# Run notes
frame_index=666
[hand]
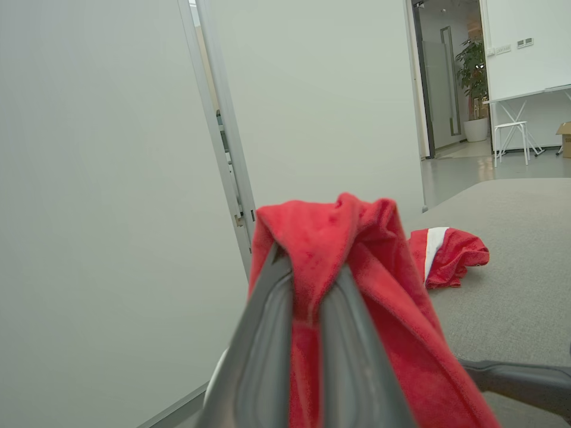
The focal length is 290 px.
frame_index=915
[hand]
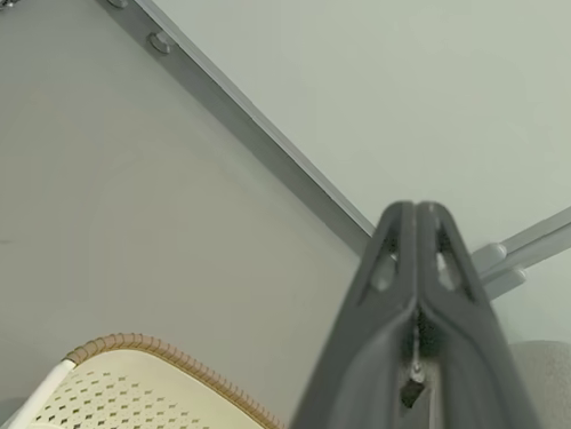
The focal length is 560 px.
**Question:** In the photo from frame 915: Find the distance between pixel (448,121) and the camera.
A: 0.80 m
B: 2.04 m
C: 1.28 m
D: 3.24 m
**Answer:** A: 0.80 m

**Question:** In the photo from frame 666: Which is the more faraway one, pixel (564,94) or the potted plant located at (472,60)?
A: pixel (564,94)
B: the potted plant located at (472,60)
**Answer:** B: the potted plant located at (472,60)

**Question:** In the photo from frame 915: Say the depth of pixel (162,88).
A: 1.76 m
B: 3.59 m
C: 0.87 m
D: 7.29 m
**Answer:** C: 0.87 m

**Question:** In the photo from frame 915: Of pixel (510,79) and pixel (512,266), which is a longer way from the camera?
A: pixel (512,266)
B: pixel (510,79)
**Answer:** A: pixel (512,266)

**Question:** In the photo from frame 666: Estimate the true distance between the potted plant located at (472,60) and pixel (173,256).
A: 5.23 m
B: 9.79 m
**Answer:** A: 5.23 m

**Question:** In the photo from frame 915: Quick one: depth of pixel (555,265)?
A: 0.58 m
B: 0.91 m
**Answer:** B: 0.91 m

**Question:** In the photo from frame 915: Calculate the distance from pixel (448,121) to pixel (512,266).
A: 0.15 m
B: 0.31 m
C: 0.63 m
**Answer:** B: 0.31 m

